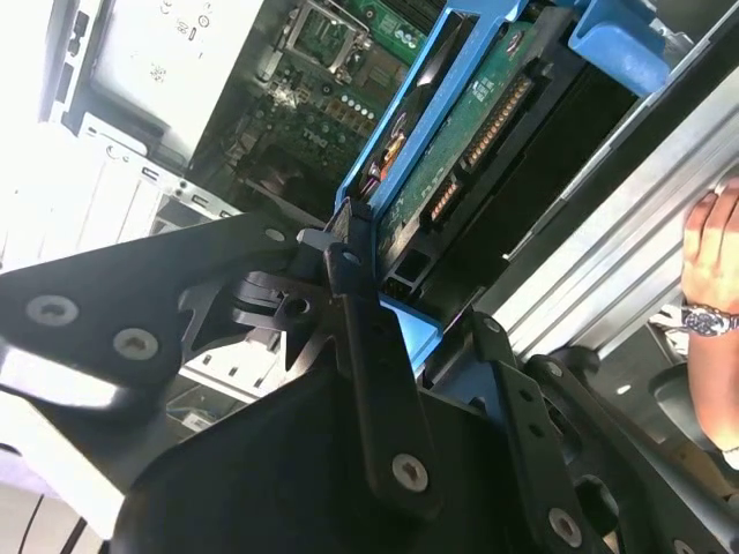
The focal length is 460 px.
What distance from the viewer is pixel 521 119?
0.105 m

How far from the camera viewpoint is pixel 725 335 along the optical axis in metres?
0.539

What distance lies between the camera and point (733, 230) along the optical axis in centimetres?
44.7

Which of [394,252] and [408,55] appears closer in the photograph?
[394,252]

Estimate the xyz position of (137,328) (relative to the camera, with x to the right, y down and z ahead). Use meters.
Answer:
(-0.036, 0.008, 0.071)

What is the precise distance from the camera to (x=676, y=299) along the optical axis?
57.5 cm

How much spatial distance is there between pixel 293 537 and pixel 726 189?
1.870ft

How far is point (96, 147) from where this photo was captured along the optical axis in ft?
1.015

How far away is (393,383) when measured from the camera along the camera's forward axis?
0.260 feet

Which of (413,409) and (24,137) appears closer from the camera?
(413,409)

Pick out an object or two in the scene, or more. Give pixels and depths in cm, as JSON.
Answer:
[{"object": "disk", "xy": [473, 127], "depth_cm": 11.5}]

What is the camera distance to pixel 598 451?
99mm

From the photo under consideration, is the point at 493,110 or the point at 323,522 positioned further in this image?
the point at 493,110

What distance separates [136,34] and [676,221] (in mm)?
553

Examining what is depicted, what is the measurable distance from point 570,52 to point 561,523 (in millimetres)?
91

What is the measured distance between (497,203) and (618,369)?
6.278ft

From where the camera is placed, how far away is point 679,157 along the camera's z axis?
0.476m

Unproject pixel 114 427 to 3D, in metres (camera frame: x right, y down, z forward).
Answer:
(-0.036, 0.022, 0.065)
